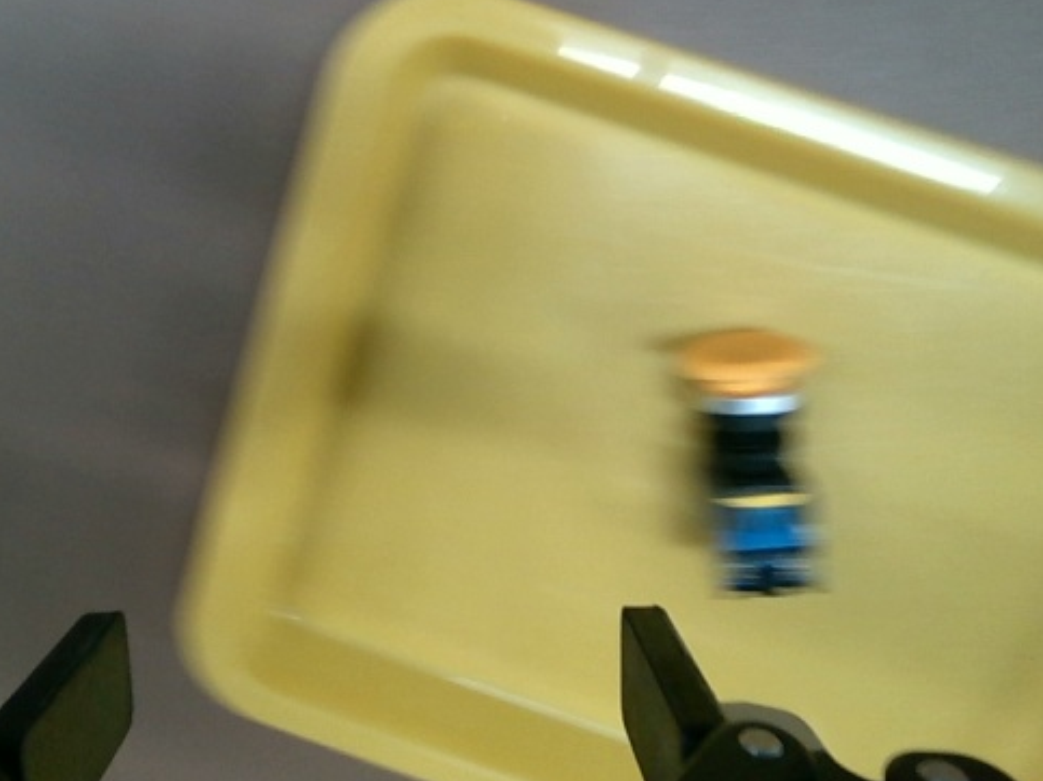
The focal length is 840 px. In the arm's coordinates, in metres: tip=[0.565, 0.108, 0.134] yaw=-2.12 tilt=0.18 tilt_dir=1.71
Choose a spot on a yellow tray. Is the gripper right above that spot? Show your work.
Yellow tray: at (543, 195)
Going straight down, the gripper lands at: (448, 401)
Error right in the picture ≈ 0.032 m
Error up in the picture ≈ 0.072 m
Picture right, in the arm's axes = (cos(yaw), sin(yaw)) = (cos(-2.12), sin(-2.12)) = (-0.522, -0.853)
Picture up, in the arm's axes = (-sin(yaw), cos(yaw)) = (0.853, -0.522)
Move = error right * picture right + error up * picture up = 0.032 * (-0.522, -0.853) + 0.072 * (0.853, -0.522) = (0.045, -0.065) m
Goal = tip + move = (0.565, 0.108) + (0.045, -0.065) = (0.610, 0.043) m
Length of the move = sqrt(0.045^2 + (-0.065)^2) = 0.079 m
Lined up (within 0.02 m)? 0.079 >= 0.02, so no
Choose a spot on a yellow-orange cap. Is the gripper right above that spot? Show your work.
Yellow-orange cap: at (735, 363)
Going straight down, the gripper lands at: (448, 401)
Error right in the picture ≈ 0.093 m
Error up in the picture ≈ 0.021 m
Picture right, in the arm's axes = (cos(yaw), sin(yaw)) = (cos(-2.12), sin(-2.12)) = (-0.522, -0.853)
Picture up, in the arm's axes = (-sin(yaw), cos(yaw)) = (0.853, -0.522)
Move = error right * picture right + error up * picture up = 0.093 * (-0.522, -0.853) + 0.021 * (0.853, -0.522) = (-0.031, -0.090) m
Goal = tip + move = (0.565, 0.108) + (-0.031, -0.090) = (0.534, 0.018) m
Length of the move = sqrt((-0.031)^2 + (-0.090)^2) = 0.095 m
Lined up (within 0.02 m)? 0.095 >= 0.02, so no
